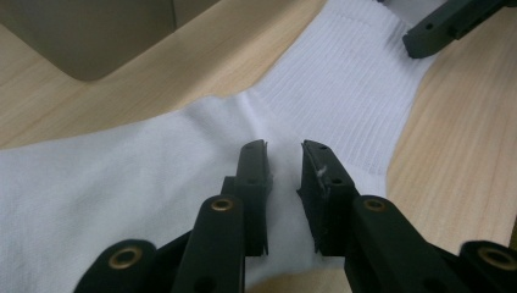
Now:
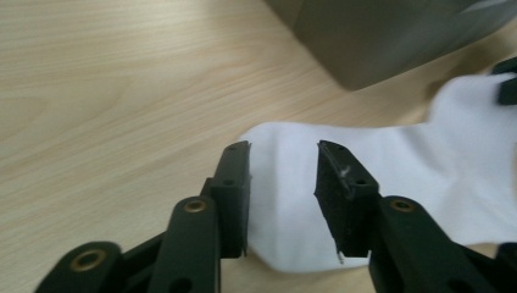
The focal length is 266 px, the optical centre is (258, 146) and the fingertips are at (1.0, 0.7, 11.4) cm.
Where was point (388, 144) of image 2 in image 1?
[167, 136]
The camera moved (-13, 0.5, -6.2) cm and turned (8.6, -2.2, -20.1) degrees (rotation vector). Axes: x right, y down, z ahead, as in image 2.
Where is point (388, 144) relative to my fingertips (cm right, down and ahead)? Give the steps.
In image 1: (167, 136)
Lens distortion: small
With the camera's turn undone = (167, 136) rotated by (-8.6, 2.2, 20.1) degrees = (180, 147)
Disparity in x = 180 - 388 = -208 px
Pixels from centre = 180 - 258 = -78 px
Depth = (focal length · move right - pixels from centre · move ahead) / disparity = (266 · (-13) - (-78) · (-6.2)) / (-208) = (-3458 - 483.6) / (-208) = -3941.6 / (-208) = 18.9 cm
Right of the camera = (x - centre x) · depth / focal length = (388 - 258) · 18.9 / 266 = 9.2 cm
Down from the camera = (y - centre y) · depth / focal length = (144 - 146) · 18.9 / 266 = -0.1 cm
From the fingertips = (right, down, depth) - fingertips = (9.2, -0.1, 18.9) - (1.0, 0.7, 11.4) = (8.2, -0.8, 7.5) cm
Between the fingers? no
